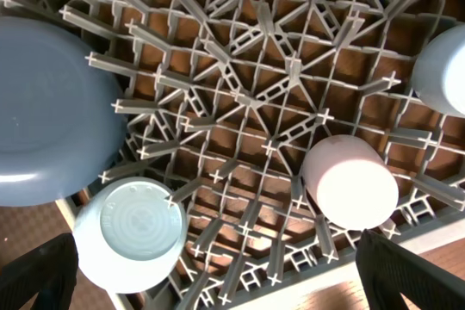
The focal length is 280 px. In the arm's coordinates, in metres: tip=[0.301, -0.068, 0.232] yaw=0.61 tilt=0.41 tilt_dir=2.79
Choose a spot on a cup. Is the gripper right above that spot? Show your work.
Cup: at (351, 186)
Spot straight below the gripper: (269, 167)
Gap right in the image ≈ 0.067 m
Gap up in the image ≈ 0.000 m
Image right, in the arm's axes = (cos(yaw), sin(yaw)) = (cos(0.61), sin(0.61)) = (0.820, 0.573)
Image up, in the arm's axes = (-sin(yaw), cos(yaw)) = (-0.573, 0.820)
Move = gap right * image right + gap up * image up = 0.067 * (0.820, 0.573) + 0.000 * (-0.573, 0.820) = (0.055, 0.038) m
New position = tip + move = (0.301, -0.068) + (0.055, 0.038) = (0.356, -0.030) m
Distance to move = sqrt(0.055^2 + 0.038^2) = 0.067 m
Lined up (within 0.02 m)? 0.067 >= 0.02, so no
